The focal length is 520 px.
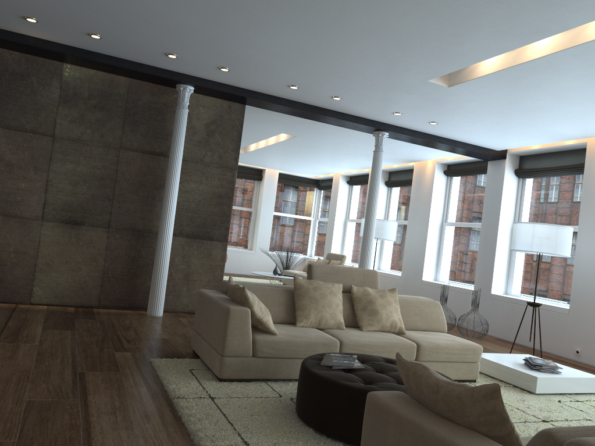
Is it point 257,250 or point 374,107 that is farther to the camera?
point 257,250

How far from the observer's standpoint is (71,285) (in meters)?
6.25

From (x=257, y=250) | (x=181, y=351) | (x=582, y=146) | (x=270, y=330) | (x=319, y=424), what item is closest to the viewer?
(x=319, y=424)

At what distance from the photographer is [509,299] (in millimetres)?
8047

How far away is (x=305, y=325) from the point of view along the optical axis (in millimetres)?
4559

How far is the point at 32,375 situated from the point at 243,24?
3292mm

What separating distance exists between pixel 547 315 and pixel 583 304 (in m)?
0.60

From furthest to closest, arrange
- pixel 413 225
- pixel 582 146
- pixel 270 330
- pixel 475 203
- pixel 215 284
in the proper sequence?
pixel 413 225 → pixel 475 203 → pixel 582 146 → pixel 215 284 → pixel 270 330

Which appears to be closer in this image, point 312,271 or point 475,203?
point 312,271

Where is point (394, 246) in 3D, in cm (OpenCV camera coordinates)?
(217, 52, 1161)

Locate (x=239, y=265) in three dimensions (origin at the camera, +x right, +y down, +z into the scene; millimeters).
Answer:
(-1599, 1167, 14182)

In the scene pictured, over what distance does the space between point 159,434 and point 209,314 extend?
1528mm

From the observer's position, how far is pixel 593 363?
21.9 feet

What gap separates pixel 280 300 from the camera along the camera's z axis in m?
4.68

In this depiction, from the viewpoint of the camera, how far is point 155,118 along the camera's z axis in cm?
660

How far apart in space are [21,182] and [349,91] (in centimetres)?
400

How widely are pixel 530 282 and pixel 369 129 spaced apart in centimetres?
354

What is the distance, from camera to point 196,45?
5.26 meters

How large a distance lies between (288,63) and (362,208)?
8.01m

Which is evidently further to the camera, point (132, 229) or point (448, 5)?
point (132, 229)

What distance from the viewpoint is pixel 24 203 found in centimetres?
603

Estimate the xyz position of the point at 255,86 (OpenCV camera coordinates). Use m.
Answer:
(-0.54, -1.71, 6.50)

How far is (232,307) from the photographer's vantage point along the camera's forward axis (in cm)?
390
